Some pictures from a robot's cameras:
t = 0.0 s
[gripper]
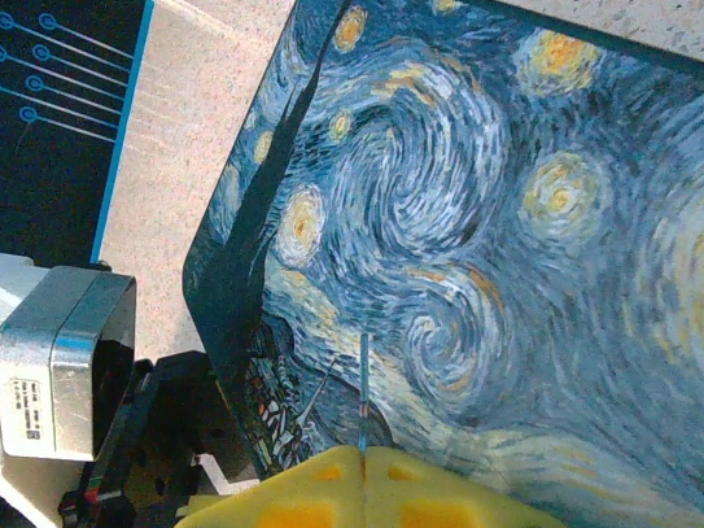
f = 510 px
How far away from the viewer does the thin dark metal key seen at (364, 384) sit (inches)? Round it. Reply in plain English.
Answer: Close to 4 inches.
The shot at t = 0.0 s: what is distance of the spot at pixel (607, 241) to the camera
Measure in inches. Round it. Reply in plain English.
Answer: Roughly 3 inches.
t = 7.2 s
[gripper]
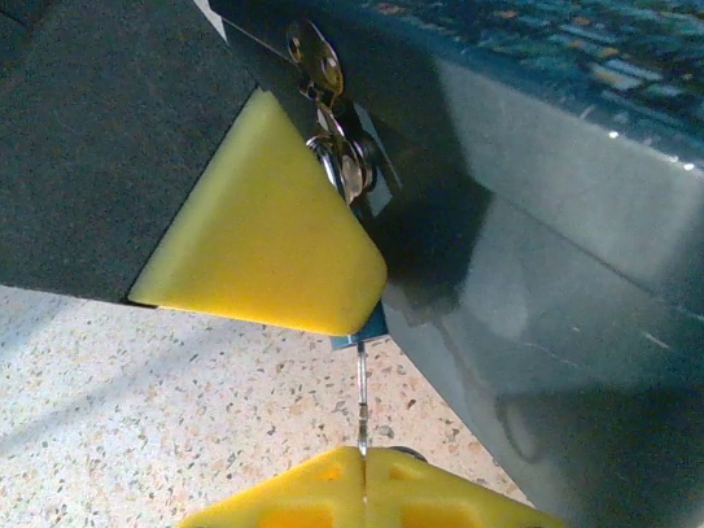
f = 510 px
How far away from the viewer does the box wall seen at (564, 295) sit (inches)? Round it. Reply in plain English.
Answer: The depth is 3 inches.
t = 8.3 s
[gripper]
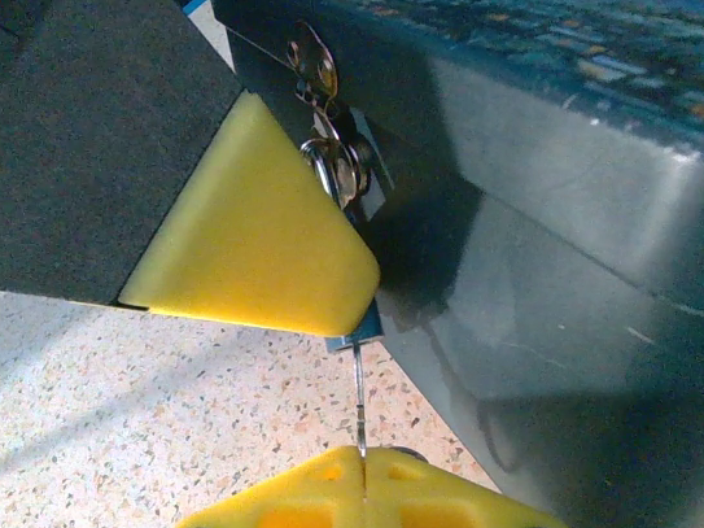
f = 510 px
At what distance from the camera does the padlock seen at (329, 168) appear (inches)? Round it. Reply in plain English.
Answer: The camera is 4 inches from the padlock seen at (329, 168).
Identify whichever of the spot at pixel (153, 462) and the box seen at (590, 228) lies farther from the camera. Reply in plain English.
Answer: The spot at pixel (153, 462), I'd say.
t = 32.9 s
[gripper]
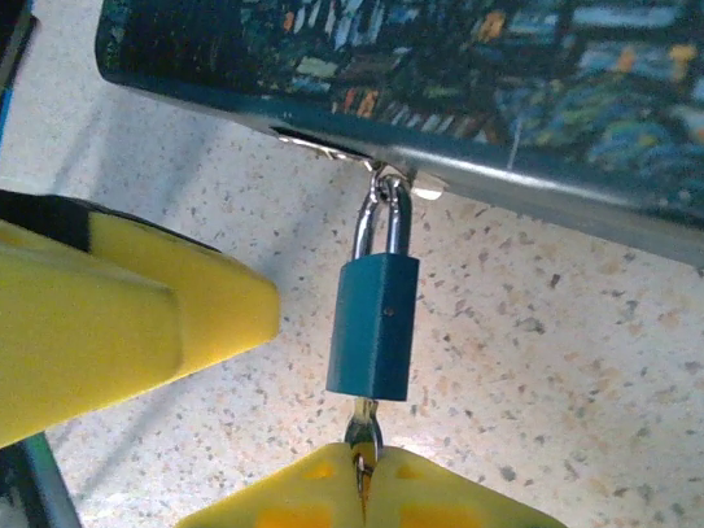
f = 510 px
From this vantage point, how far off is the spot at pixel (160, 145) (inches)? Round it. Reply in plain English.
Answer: Roughly 11 inches.
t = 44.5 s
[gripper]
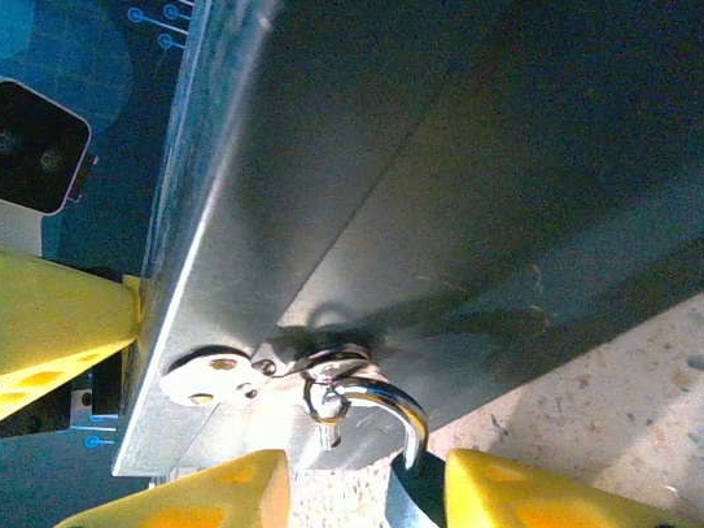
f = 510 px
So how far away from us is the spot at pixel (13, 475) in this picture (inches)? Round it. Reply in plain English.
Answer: The spot at pixel (13, 475) sits about 25 inches away.
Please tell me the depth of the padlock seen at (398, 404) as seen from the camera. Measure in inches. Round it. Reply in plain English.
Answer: 3 inches from the camera.
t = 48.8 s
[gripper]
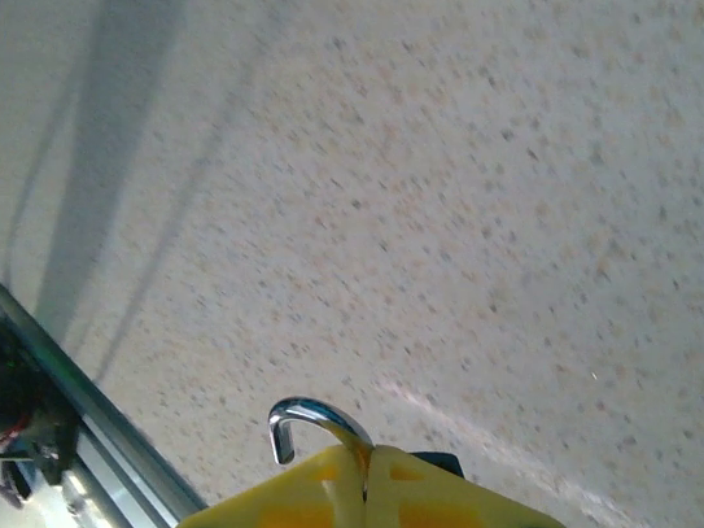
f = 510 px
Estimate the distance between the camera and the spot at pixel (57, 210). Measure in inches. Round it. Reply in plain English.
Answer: About 17 inches.
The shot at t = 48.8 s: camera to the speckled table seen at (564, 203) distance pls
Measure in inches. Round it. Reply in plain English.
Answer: It's about 7 inches away.
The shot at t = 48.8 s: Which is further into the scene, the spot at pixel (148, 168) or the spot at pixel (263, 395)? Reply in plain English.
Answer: It would be the spot at pixel (148, 168).
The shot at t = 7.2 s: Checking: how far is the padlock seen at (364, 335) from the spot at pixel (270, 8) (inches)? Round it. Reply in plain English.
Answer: About 3 inches apart.
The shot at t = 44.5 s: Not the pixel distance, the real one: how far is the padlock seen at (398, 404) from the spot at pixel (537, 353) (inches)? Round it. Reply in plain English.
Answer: I get 1 inch.
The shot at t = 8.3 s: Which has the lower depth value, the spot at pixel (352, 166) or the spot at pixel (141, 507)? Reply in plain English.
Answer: That's the spot at pixel (352, 166).
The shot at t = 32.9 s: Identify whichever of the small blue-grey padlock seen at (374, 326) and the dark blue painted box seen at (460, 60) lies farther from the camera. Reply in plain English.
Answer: The small blue-grey padlock is the farther one.
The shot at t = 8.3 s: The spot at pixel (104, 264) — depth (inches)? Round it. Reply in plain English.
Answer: That's 3 inches.
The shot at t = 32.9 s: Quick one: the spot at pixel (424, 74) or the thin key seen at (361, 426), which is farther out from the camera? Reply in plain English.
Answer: It would be the thin key seen at (361, 426).
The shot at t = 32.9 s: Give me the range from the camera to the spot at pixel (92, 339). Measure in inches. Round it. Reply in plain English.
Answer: Estimated at 3 inches.
